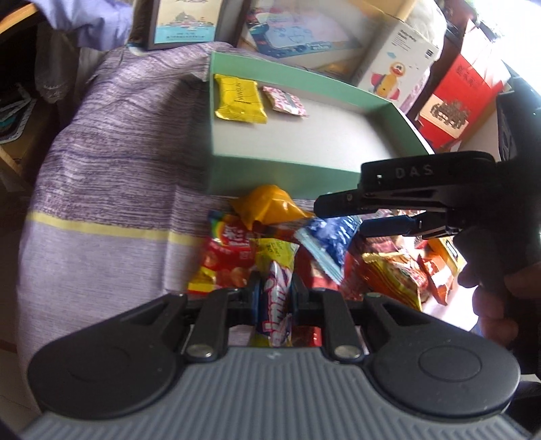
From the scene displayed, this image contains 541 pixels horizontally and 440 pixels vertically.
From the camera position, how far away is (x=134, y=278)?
0.579ft

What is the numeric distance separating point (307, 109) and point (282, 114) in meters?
0.064

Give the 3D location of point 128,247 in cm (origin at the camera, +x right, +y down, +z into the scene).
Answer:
(-12.3, 2.6, 18.8)

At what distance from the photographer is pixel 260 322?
0.107 metres

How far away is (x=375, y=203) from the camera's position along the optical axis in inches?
5.72

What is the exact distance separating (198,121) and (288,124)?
0.134 metres

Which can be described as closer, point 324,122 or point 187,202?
point 187,202

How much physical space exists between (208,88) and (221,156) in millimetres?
136

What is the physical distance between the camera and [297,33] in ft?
1.536

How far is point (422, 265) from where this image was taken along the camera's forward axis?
0.242 meters

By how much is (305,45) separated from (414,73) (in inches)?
11.18

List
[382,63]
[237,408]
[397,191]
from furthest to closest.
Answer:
[382,63] > [397,191] > [237,408]

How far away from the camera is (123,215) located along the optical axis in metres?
0.202

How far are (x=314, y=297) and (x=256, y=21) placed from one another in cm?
57.5

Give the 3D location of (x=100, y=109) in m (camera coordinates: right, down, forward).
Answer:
(-0.213, -0.133, 0.237)

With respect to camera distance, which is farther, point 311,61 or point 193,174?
point 311,61

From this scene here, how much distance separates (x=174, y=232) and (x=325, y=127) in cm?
29.6

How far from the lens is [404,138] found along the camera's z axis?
43.5cm

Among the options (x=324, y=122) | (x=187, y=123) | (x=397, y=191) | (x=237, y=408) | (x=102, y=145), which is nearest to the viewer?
(x=237, y=408)

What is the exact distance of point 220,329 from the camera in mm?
70

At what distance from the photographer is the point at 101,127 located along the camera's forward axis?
0.234 metres

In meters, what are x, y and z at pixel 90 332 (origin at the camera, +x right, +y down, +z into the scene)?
(-0.056, 0.036, 0.056)

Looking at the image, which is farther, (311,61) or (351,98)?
(311,61)
